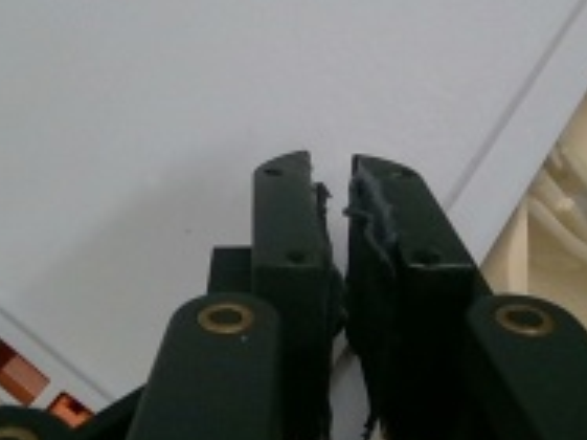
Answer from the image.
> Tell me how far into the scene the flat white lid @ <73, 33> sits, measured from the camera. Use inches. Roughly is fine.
around 5 inches
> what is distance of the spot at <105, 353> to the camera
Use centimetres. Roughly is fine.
around 9 centimetres
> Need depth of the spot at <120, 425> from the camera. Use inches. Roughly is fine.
around 3 inches
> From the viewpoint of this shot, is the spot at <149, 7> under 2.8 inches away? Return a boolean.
false
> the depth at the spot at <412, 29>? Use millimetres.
around 133 millimetres
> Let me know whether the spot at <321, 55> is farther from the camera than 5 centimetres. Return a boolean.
true
